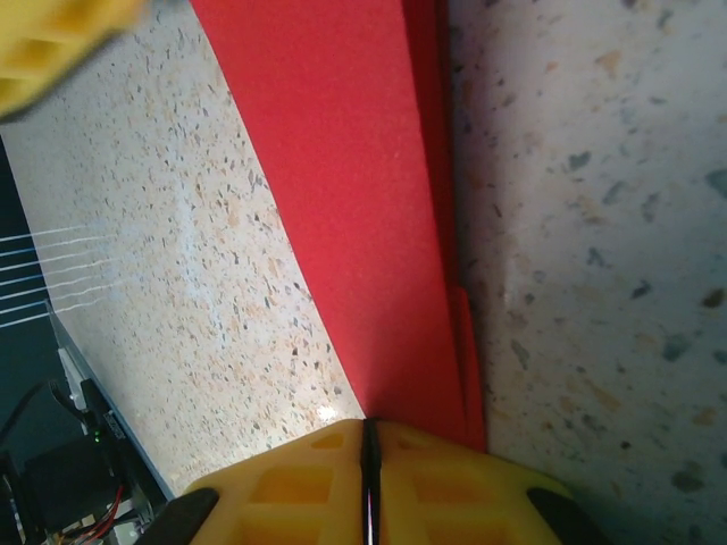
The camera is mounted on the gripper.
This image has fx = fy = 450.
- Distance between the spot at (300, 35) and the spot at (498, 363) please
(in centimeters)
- 6.0cm
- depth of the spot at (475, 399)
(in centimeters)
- 7.2cm
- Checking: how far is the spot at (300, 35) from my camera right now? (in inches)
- 2.7in
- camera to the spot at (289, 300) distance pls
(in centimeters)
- 11.0cm
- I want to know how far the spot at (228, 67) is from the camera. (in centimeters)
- 8.8cm
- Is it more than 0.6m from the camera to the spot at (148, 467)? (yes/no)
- no
